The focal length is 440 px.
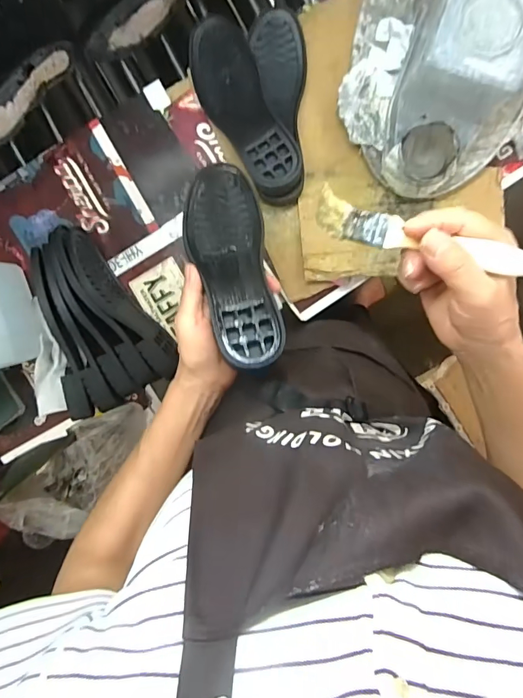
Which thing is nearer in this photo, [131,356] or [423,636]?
[423,636]

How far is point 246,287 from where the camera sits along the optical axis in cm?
41.7

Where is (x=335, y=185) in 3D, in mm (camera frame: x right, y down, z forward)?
(95, -210, 559)

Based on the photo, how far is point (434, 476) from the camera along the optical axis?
0.233 metres

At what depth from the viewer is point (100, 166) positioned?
57.1 cm

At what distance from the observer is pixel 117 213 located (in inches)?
22.93

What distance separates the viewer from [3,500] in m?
1.115

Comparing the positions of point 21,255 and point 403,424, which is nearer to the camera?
point 403,424

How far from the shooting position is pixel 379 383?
0.442 metres

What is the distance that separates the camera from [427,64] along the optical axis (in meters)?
0.426

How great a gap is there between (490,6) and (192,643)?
0.562 meters

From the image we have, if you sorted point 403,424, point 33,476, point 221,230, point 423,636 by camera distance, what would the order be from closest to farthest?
1. point 423,636
2. point 403,424
3. point 221,230
4. point 33,476

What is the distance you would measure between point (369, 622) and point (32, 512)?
3.895 feet

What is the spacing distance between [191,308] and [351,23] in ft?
1.378

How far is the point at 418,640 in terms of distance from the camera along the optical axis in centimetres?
18.6

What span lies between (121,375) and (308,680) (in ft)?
1.444

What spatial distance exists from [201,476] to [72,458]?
1070 mm

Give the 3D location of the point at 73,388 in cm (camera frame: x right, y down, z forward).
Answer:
(-23.8, 5.0, 55.1)

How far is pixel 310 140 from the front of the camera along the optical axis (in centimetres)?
56.1

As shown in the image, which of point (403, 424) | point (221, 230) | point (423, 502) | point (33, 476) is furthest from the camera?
point (33, 476)

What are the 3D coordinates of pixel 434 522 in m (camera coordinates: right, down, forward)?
(0.088, 0.088, 0.222)

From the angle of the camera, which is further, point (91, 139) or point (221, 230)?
point (91, 139)

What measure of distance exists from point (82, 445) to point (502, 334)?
111.8 cm
